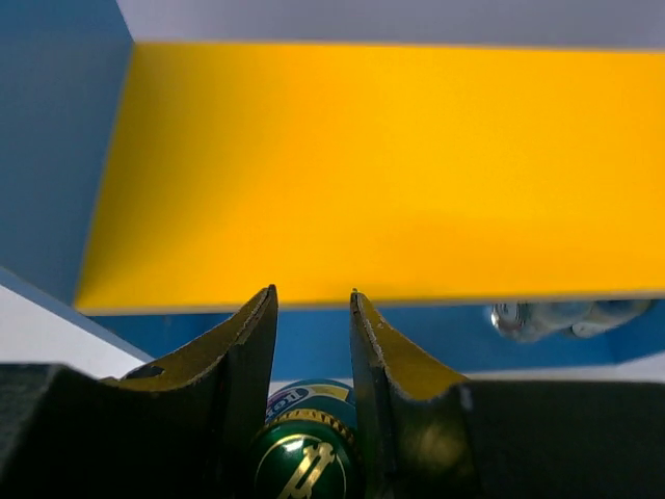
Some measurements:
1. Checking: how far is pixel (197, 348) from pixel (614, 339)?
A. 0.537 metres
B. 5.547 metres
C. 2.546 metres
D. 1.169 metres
A
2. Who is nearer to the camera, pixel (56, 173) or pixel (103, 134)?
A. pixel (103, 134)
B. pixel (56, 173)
B
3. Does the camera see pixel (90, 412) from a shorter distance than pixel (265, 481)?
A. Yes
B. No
A
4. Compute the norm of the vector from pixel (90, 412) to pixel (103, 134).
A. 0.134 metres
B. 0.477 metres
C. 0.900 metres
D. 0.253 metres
D
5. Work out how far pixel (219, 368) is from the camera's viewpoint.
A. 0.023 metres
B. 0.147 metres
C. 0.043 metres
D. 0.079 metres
D
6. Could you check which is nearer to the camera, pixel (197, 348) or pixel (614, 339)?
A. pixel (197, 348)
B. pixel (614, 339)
A
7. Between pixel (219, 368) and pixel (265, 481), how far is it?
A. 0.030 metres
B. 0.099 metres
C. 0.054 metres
A
